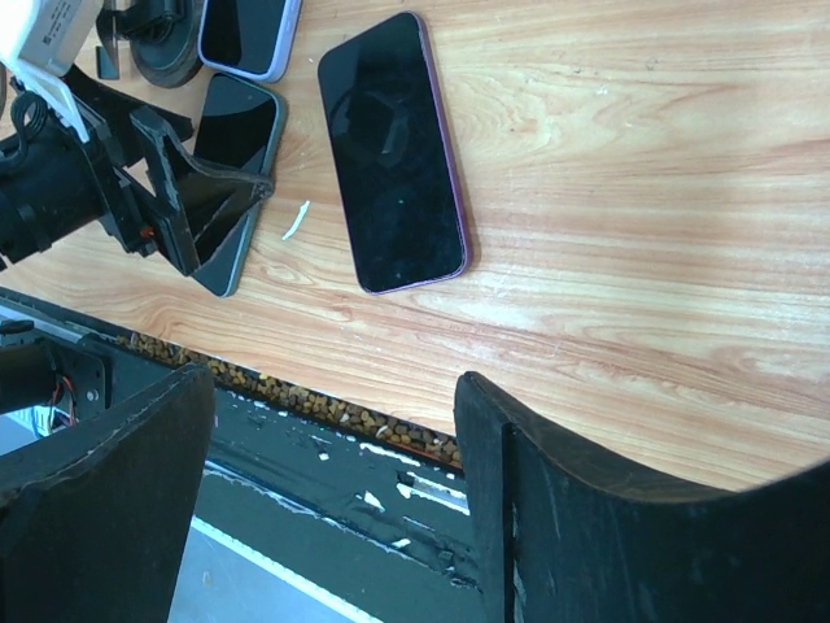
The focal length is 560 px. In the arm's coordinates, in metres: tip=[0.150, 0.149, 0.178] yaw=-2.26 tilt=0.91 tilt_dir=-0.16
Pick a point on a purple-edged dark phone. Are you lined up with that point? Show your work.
Purple-edged dark phone: at (376, 72)
Going straight down, the gripper lands at: (523, 307)
Offset right in the picture ≈ -0.082 m
Offset up in the picture ≈ 0.128 m
Picture right, in the arm's axes = (cos(yaw), sin(yaw)) = (cos(-2.26), sin(-2.26)) = (-0.636, -0.772)
Picture up, in the arm's axes = (-sin(yaw), cos(yaw)) = (0.772, -0.636)
Move = offset right × picture right + offset up × picture up = -0.082 × (-0.636, -0.772) + 0.128 × (0.772, -0.636) = (0.151, -0.018) m
Target = tip + move = (0.150, 0.149) + (0.151, -0.018) = (0.301, 0.131) m
Length of the move = √(0.151² + (-0.018)²) = 0.152 m
Lined up (within 0.02 m)? 0.152 ≥ 0.02, so no
